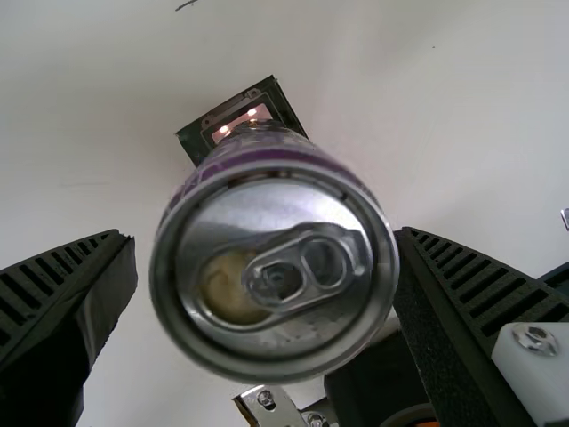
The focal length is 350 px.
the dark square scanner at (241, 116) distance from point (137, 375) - 20.3 centimetres.
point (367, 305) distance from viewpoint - 9.1 centimetres.
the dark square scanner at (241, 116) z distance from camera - 21.4 centimetres.
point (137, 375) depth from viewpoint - 25.5 centimetres.
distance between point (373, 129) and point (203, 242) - 16.7 centimetres.
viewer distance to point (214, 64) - 20.6 centimetres.
